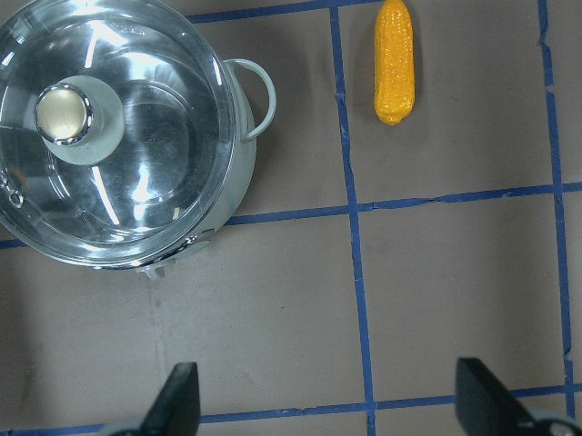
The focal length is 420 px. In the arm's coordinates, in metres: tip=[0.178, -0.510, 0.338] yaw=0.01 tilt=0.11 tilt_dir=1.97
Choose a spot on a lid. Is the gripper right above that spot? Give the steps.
Lid: at (118, 132)
Where the gripper would land: (316, 270)
Offset right in the picture ≈ -0.157 m
Offset up in the picture ≈ 0.131 m
Picture right, in the arm's axes = (cos(yaw), sin(yaw)) = (cos(0.01), sin(0.01)) = (1.000, 0.010)
Picture up, in the arm's axes = (-sin(yaw), cos(yaw)) = (-0.010, 1.000)
Move = offset right × picture right + offset up × picture up = -0.157 × (1.000, 0.010) + 0.131 × (-0.010, 1.000) = (-0.158, 0.129) m
Goal = tip + move = (0.178, -0.510) + (-0.158, 0.129) = (0.020, -0.381) m
Length of the move = √((-0.158)² + 0.129²) = 0.204 m
Lined up (within 0.02 m)? 0.204 ≥ 0.02, so no
